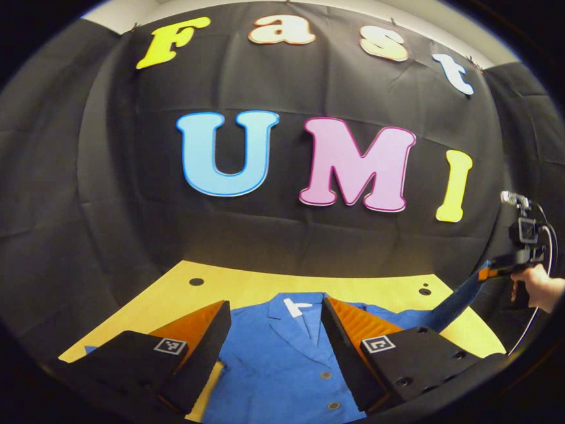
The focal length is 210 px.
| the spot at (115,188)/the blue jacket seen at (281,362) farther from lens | the spot at (115,188) |
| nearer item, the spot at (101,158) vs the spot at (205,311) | the spot at (205,311) |
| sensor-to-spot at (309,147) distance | 58.5 centimetres |
